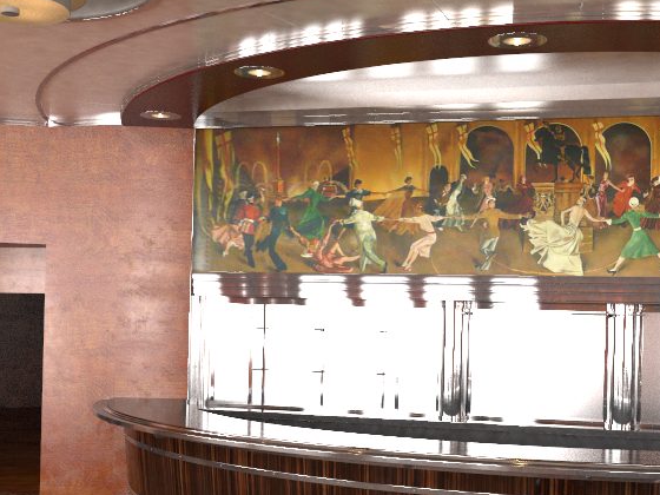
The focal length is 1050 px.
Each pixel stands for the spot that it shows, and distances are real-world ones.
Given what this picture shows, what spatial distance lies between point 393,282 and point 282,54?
2803 mm

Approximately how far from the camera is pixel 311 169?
9.47m

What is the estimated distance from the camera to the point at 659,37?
6.43m

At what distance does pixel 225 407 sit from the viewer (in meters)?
9.53

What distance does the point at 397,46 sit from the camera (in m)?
6.76

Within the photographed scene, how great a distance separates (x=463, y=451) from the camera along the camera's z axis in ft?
19.8

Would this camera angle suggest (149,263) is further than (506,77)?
Yes

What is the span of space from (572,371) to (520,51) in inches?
129

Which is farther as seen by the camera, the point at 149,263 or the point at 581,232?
the point at 149,263

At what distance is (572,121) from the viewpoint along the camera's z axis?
892 cm

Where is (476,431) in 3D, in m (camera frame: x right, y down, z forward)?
(1.23, 1.54, 8.68)

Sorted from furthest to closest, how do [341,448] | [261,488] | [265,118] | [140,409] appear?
[265,118], [140,409], [261,488], [341,448]

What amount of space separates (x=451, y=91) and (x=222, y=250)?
250cm

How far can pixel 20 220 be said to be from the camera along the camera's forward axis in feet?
32.0

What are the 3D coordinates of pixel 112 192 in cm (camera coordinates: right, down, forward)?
(-200, -50, 964)

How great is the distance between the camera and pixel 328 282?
9.31 meters

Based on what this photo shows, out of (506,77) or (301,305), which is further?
(301,305)

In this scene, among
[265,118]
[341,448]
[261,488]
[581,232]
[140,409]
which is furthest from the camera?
[265,118]

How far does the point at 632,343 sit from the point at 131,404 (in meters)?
4.20

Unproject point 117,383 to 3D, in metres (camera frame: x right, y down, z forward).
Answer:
(-1.96, 1.25, 9.49)

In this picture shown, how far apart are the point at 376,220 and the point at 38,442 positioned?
785 cm

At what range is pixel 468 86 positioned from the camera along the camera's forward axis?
900 cm

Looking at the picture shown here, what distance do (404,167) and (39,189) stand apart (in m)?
3.42
